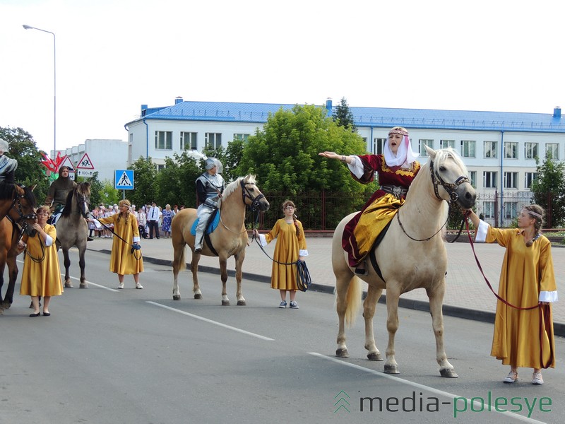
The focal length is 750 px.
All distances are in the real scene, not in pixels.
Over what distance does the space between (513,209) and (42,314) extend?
140 feet

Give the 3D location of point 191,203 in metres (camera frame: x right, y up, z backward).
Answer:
(-6.34, 0.56, -52.28)

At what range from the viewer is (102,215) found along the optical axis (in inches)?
1709

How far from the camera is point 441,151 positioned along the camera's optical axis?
24.3 ft

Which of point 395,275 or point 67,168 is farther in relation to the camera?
point 67,168

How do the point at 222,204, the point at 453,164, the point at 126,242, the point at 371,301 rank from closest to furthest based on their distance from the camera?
the point at 453,164 < the point at 371,301 < the point at 222,204 < the point at 126,242

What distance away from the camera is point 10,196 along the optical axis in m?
11.8

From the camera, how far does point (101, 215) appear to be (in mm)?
43375

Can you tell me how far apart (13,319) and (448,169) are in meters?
7.35

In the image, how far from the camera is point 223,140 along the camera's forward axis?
76312 millimetres

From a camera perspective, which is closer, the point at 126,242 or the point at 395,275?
the point at 395,275

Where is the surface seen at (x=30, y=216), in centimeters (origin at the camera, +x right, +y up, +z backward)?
(-395, -7, -1179)

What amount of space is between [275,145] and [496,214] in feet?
43.0

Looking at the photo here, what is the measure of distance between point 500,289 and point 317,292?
9.03m

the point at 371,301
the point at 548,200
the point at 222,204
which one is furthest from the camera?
the point at 548,200

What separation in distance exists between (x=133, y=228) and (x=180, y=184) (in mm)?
37678

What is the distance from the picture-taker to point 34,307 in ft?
38.9

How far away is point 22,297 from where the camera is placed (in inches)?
565

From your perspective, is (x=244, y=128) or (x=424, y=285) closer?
(x=424, y=285)

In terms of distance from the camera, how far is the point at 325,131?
4331 cm

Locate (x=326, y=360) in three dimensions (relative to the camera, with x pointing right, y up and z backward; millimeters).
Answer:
(497, -1673, -8492)

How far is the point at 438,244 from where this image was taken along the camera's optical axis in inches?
302

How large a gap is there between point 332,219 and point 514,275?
112 feet
